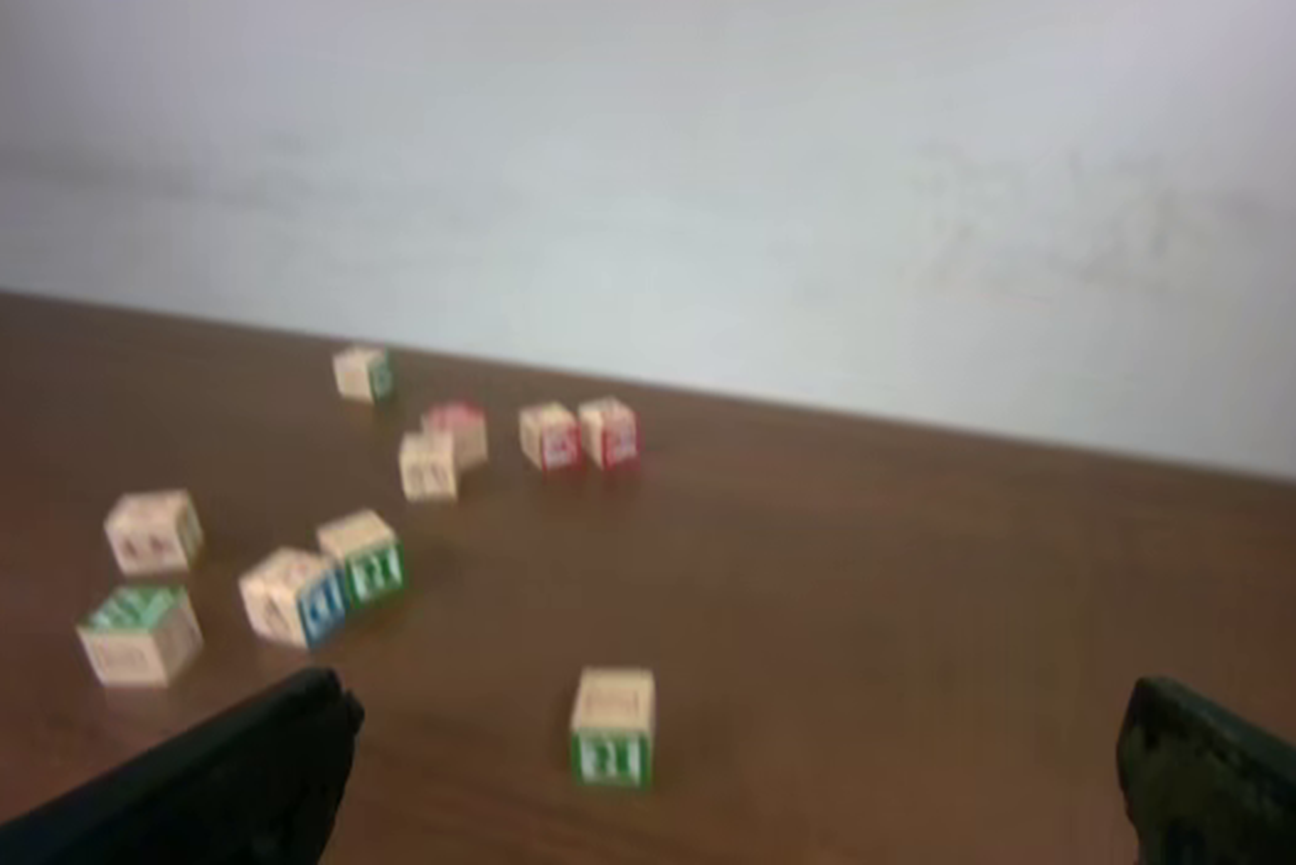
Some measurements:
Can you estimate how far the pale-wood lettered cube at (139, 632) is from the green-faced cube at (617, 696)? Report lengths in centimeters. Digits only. 20.9
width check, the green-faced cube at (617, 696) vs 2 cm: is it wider yes
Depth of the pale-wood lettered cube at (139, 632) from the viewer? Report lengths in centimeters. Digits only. 33.7
